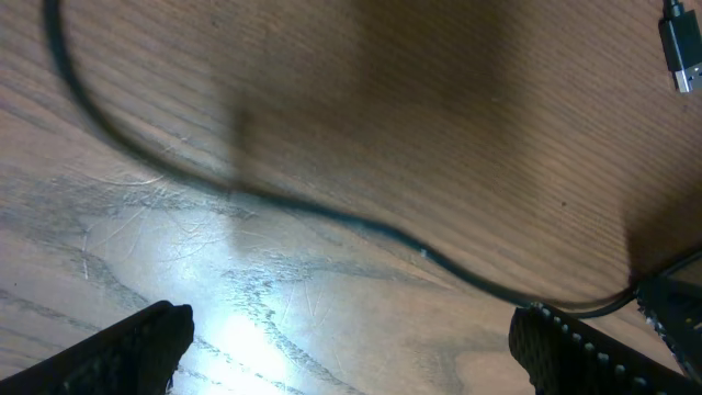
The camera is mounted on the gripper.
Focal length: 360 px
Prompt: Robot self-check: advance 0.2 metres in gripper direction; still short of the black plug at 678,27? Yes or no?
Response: No

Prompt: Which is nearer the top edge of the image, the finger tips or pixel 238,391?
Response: The finger tips

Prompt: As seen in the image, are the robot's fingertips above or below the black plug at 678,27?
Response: Below

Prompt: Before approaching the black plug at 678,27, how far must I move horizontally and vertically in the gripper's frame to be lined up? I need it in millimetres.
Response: 170 millimetres right, 71 millimetres up

